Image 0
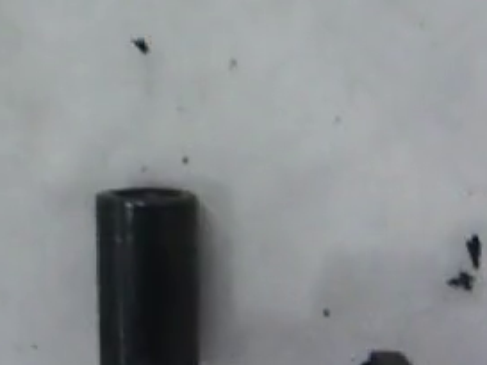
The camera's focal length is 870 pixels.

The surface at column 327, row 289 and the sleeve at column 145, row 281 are 3.3 cm apart.
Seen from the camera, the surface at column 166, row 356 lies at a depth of 15.7 cm.
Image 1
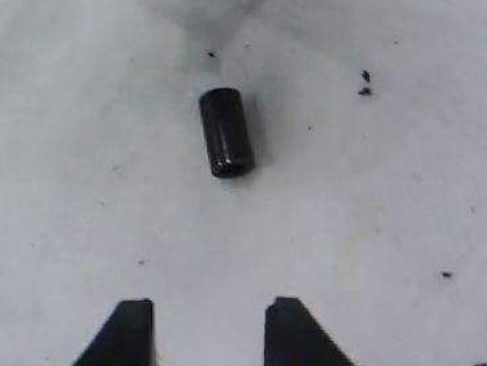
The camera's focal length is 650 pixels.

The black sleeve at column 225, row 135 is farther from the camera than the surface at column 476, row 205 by 3.6 cm.
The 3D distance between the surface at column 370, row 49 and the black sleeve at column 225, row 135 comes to 6.7 cm.
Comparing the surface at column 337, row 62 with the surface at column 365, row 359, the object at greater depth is the surface at column 337, row 62.
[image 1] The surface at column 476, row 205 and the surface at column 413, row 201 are 2.1 cm apart.
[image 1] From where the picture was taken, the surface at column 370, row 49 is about 26.3 cm away.
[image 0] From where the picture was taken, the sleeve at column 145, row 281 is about 15.4 cm away.
